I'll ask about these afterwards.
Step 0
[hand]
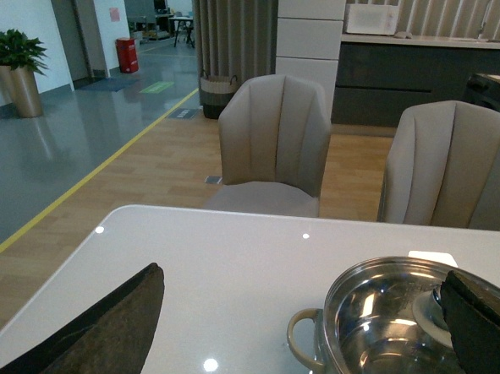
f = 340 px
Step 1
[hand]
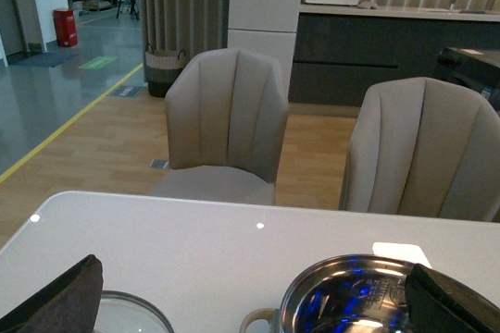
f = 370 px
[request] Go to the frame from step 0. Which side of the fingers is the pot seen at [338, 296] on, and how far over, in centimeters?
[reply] right 7.1 cm
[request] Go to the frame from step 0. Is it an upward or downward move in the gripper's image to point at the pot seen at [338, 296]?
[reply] down
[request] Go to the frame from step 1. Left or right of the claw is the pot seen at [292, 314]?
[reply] right
